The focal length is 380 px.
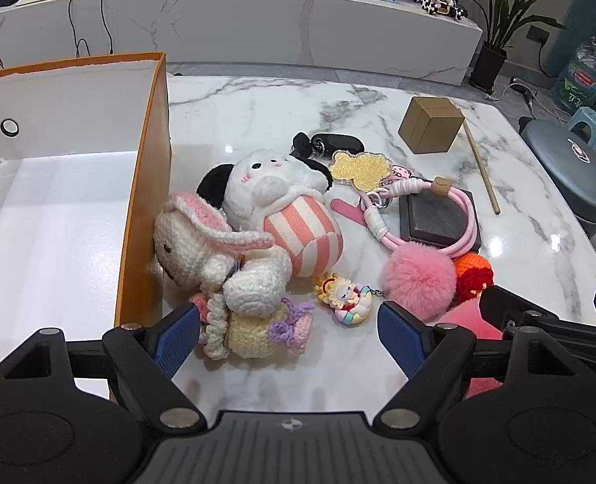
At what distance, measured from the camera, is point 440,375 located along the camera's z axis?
0.08 m

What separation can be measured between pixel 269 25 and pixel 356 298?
3.964ft

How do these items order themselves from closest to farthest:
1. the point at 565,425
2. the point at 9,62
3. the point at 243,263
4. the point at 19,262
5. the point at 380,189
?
the point at 565,425 → the point at 243,263 → the point at 19,262 → the point at 380,189 → the point at 9,62

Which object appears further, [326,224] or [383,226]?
[383,226]

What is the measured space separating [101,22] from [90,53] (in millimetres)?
131

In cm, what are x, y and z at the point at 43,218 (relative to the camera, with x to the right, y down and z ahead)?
(-23.5, -1.8, 29.0)

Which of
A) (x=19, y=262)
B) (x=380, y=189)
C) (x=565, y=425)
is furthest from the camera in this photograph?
(x=380, y=189)

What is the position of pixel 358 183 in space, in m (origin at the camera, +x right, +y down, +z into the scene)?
(0.061, -0.058, 0.370)

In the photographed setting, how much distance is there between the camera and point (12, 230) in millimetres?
276

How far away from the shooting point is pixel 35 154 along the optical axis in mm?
327

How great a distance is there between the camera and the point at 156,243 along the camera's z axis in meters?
0.23

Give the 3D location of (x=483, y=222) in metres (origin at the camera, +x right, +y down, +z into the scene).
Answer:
(0.204, -0.019, 0.379)

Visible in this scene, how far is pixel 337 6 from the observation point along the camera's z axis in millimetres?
1143

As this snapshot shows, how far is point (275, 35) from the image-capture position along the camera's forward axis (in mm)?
1210

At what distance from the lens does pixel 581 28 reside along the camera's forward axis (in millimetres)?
1443

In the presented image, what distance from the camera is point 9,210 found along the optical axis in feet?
0.94

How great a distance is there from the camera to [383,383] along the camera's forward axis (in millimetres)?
259

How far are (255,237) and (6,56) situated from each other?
1.50 meters

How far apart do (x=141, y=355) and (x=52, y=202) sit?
11.88 inches

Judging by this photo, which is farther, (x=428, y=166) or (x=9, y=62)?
(x=9, y=62)

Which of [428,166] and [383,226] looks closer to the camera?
[383,226]

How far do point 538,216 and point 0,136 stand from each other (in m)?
0.63

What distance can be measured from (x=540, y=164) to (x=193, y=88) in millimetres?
557
